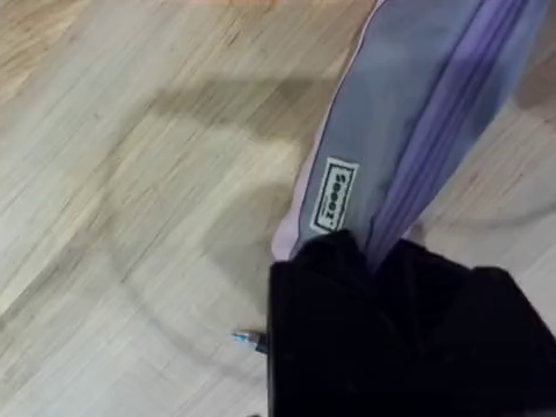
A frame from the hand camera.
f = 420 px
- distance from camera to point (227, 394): 299 millimeters
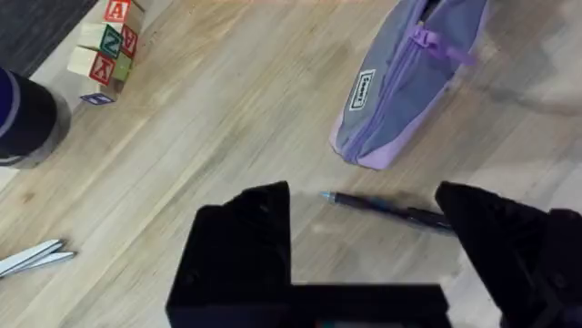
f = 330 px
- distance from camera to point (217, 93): 398 millimeters
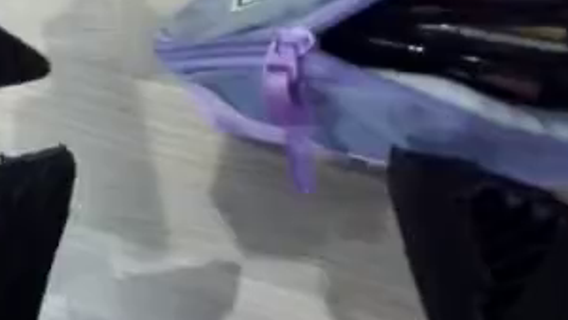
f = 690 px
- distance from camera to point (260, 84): 251 millimeters
